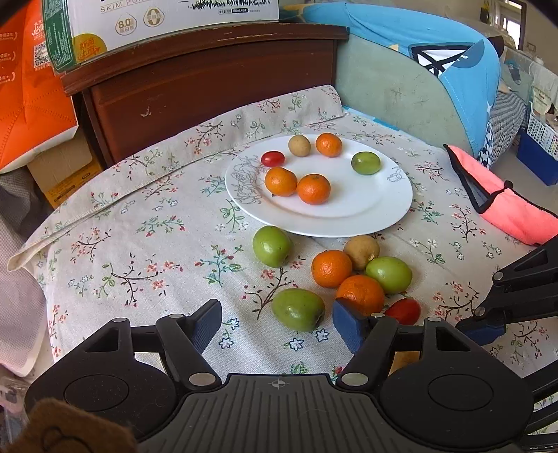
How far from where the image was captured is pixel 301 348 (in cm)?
16.0

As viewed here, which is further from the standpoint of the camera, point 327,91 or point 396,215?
point 327,91

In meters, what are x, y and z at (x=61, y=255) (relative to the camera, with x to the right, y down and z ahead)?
(-0.243, 0.016, 0.214)

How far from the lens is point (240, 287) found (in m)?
0.19

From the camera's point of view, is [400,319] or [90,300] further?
[90,300]

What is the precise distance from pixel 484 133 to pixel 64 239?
24.38 inches

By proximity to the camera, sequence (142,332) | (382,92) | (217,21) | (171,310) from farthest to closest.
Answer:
(382,92), (217,21), (171,310), (142,332)

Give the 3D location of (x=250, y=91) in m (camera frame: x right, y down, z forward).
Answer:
(-0.046, -0.235, 0.360)

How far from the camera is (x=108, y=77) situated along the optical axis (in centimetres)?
20.7

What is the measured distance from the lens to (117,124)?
10.40 inches

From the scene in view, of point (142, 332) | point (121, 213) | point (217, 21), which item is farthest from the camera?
point (217, 21)

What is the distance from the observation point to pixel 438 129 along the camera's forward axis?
1.164 ft

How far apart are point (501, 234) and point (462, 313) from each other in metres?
0.15

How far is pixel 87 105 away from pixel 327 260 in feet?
1.09

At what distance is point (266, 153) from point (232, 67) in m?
0.17

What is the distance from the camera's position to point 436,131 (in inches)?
14.15

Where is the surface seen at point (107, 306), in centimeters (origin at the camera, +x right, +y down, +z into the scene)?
(-14.5, 5.5, 17.9)

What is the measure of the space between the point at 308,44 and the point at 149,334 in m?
0.48

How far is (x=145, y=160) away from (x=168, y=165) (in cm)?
3.2

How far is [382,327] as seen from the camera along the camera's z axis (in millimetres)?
92

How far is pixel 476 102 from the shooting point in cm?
27.3

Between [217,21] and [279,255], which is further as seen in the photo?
[217,21]

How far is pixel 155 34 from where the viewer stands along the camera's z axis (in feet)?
0.80
